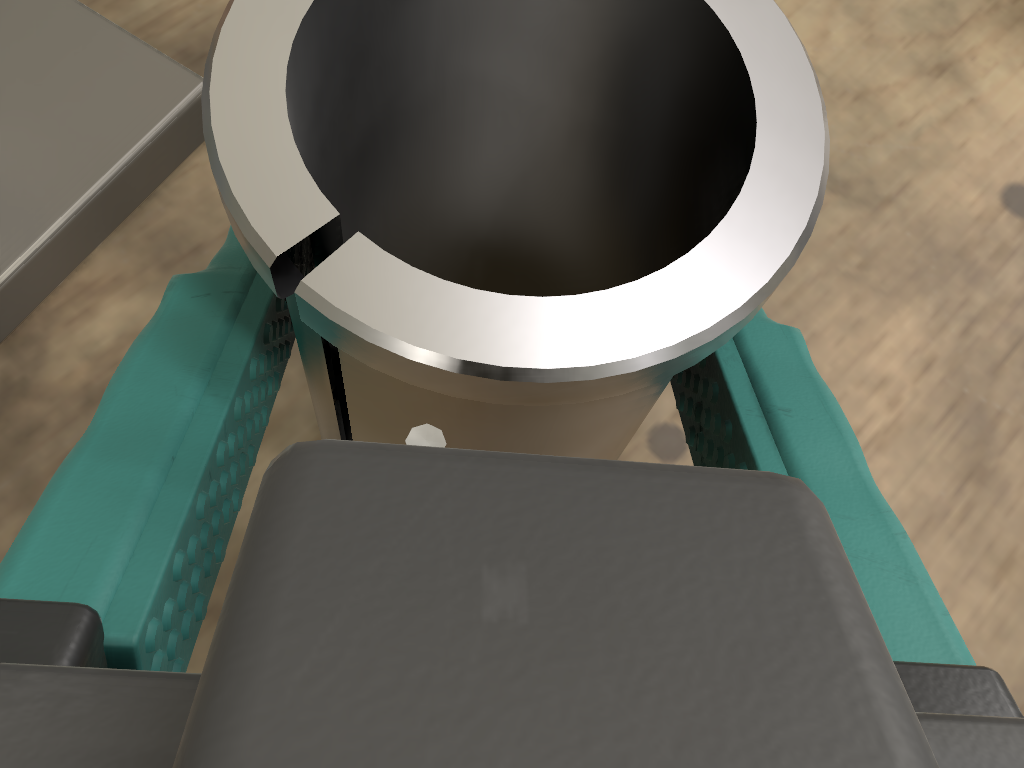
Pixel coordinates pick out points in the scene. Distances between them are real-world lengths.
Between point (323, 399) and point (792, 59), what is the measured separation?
0.252 ft

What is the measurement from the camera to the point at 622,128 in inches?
5.31

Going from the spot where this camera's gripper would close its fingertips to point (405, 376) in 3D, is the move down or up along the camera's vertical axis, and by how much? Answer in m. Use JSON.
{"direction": "down", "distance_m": 0.025}

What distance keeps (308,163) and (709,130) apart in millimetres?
50

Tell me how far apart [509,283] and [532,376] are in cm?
10.4

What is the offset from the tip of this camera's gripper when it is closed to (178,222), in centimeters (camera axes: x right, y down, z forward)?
(-7.2, -1.1, 4.7)

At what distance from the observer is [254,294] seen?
125mm

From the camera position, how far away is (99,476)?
0.092m

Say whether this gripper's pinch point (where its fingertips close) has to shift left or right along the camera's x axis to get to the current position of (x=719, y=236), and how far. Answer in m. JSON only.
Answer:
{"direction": "right", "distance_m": 0.025}

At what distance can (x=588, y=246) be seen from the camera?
164 mm

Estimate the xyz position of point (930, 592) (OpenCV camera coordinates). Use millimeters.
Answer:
(41, 21, 92)

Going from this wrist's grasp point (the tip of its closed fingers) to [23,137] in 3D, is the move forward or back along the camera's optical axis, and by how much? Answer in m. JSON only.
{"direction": "forward", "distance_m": 0.033}

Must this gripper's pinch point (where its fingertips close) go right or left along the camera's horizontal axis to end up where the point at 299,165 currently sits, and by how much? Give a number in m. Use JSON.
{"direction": "left", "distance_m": 0.017}

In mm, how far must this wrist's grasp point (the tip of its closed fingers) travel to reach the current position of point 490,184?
11

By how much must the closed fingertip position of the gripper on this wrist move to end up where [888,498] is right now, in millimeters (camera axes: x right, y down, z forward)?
(87, 51, 39)

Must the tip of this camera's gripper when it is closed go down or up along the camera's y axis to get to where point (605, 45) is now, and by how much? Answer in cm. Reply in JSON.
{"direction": "up", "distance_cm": 1.9}

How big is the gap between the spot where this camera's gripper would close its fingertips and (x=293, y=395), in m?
0.062

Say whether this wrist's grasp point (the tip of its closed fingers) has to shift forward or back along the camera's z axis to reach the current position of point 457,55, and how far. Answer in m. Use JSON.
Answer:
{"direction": "back", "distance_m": 0.037}

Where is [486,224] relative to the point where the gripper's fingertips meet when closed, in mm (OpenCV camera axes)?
(-1, -3, 5)

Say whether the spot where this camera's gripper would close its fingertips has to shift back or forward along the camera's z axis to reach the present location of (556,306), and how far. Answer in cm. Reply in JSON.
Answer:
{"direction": "back", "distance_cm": 7.7}
